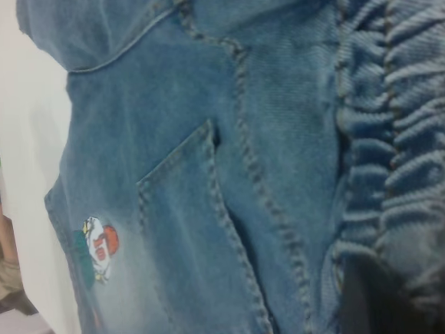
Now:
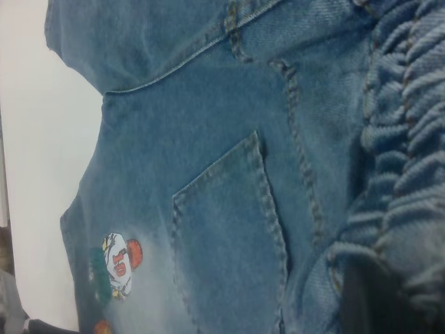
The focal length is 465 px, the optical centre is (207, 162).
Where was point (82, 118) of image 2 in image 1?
[60, 104]
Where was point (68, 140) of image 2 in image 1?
[50, 128]
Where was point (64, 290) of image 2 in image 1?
[62, 280]
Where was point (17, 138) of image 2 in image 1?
[7, 129]
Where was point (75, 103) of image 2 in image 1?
[52, 88]
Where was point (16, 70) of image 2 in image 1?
out of view
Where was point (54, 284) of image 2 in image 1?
[52, 274]
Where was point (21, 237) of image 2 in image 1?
[21, 229]
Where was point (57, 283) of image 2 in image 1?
[55, 273]
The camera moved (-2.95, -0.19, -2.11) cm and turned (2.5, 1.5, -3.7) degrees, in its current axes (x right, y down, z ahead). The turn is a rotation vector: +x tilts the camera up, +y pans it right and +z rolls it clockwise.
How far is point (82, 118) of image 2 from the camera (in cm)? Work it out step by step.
Match in image 1: (60, 104)
Lens distortion: small
With the camera's turn undone = (60, 104) rotated by (-2.5, -1.5, 3.7) degrees = (51, 114)
Shift in x = 51 − 82 = -31 px
Pixels from centre = 51 − 207 = -156 px
Depth = (focal length × move right − pixels from centre × move ahead) ÷ shift = (465 × (-2.95) − (-156) × (-2.11)) ÷ (-31) = (-1371.75 − 329.16) ÷ (-31) = -1700.91 ÷ (-31) = 54.9 cm
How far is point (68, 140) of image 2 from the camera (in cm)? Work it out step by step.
Match in image 1: (50, 128)
Lens distortion: small
With the camera's turn undone = (50, 128) rotated by (-2.5, -1.5, 3.7) degrees = (39, 138)
Shift in x = 39 − 68 = -29 px
Pixels from centre = 39 − 207 = -168 px
Depth = (focal length × move right − pixels from centre × move ahead) ÷ shift = (465 × (-2.95) − (-168) × (-2.11)) ÷ (-29) = (-1371.75 − 354.48) ÷ (-29) = -1726.23 ÷ (-29) = 59.5 cm
